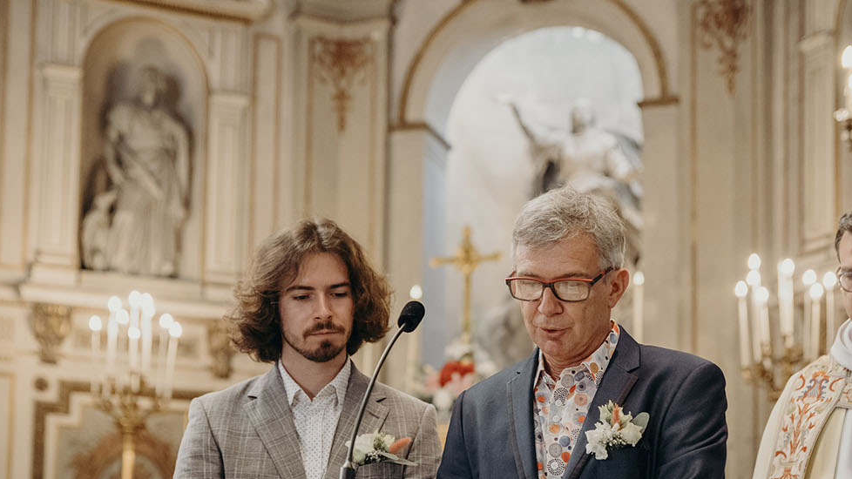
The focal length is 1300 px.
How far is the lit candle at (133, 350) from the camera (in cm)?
695.7
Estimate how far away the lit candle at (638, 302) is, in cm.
643.4
